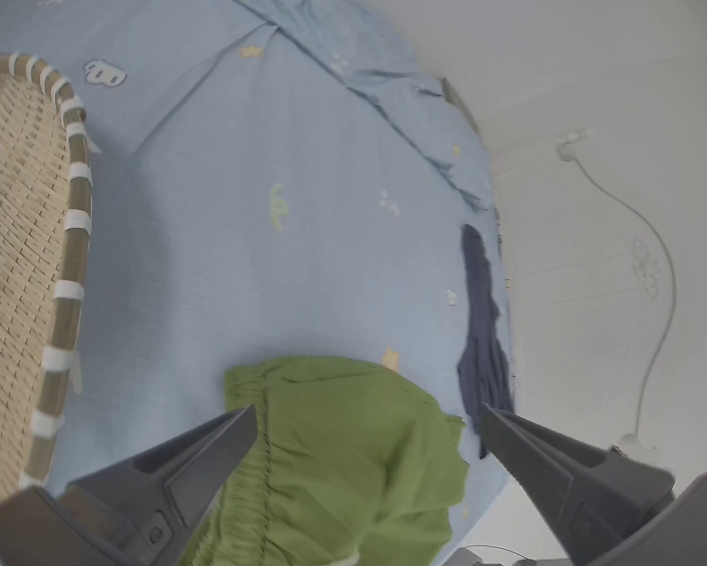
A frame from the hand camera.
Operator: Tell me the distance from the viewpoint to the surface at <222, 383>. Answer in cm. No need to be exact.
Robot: roughly 17 centimeters
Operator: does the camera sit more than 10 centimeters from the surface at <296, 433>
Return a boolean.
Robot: true
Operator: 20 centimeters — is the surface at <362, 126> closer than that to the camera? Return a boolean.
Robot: false
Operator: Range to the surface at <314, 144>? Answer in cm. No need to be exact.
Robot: roughly 29 centimeters
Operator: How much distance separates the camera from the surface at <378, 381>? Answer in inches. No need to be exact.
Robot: roughly 10 inches
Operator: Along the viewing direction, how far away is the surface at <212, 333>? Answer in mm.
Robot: roughly 174 millimeters
